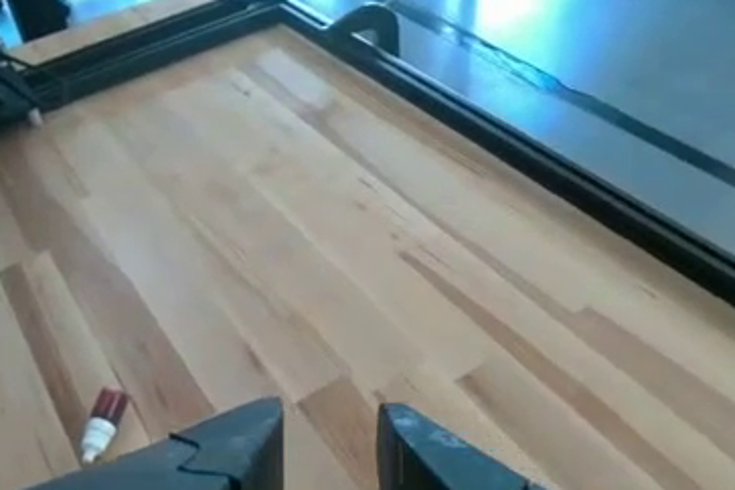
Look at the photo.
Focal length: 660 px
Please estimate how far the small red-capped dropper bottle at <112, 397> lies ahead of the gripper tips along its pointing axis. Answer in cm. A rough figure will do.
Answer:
27 cm
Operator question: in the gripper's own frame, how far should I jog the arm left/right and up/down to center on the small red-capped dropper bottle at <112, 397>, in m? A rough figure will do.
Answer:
0.11 m to the left, then 0.14 m down
